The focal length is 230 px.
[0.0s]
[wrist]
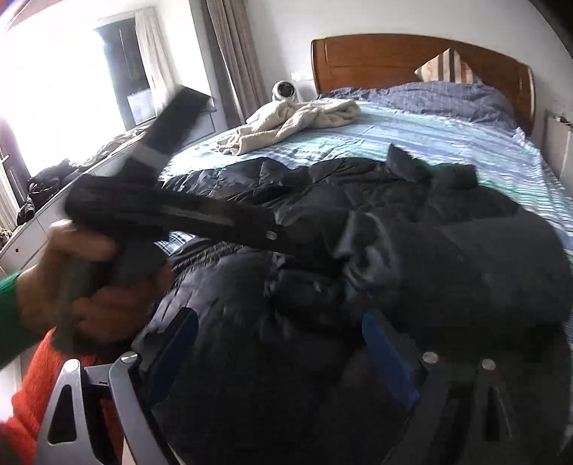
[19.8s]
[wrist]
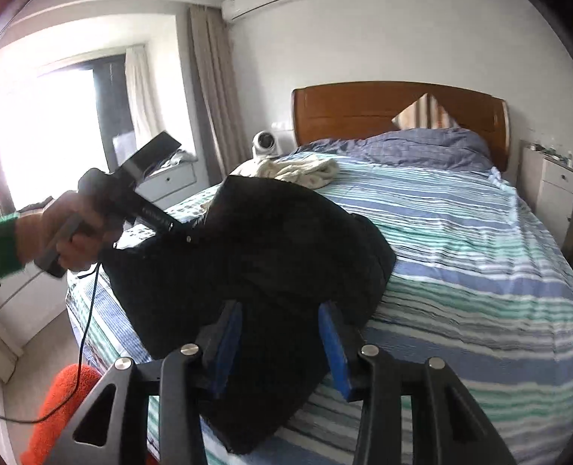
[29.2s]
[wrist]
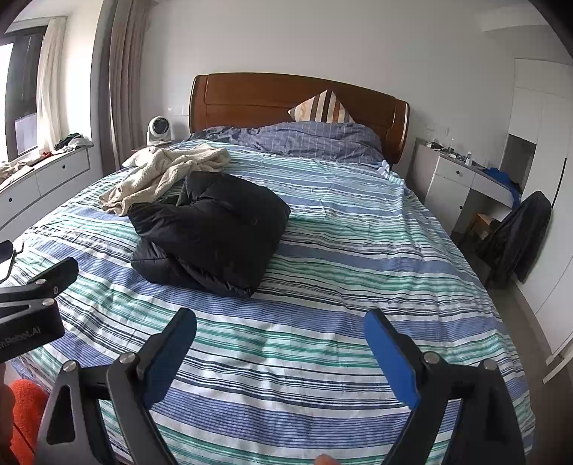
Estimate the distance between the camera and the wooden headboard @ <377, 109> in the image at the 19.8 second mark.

Estimated at 145.2 cm.

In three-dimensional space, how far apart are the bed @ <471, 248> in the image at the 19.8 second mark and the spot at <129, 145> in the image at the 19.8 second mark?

~299.6 cm

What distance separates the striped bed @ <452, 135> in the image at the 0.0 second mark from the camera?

70.2 cm or so.

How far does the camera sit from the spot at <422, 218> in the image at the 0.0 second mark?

I'd estimate 28.9 cm.

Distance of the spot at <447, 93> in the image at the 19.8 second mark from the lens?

That's 111.8 cm.

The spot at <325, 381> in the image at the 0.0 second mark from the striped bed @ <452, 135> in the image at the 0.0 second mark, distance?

It's about 100.4 cm.

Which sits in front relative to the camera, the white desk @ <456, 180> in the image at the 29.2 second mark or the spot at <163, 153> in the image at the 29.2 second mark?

The spot at <163, 153> in the image at the 29.2 second mark is the nearer one.

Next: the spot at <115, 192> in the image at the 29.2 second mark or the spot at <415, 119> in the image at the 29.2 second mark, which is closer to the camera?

It's the spot at <115, 192> in the image at the 29.2 second mark.

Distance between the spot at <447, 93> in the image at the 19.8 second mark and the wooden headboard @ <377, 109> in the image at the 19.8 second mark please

Around 57.8 cm, point to point.

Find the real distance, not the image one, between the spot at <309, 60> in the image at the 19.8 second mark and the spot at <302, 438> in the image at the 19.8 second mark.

Estimated: 223.0 cm.

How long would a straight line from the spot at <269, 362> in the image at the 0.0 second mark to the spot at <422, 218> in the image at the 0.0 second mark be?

Around 27.7 cm, point to point.

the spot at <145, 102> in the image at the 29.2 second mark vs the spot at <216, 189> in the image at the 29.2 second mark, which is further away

The spot at <145, 102> in the image at the 29.2 second mark, I'd say.

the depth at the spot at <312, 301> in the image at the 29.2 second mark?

Depth: 41.3 cm.

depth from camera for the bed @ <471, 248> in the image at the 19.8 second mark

Somewhere near 44.0 cm.

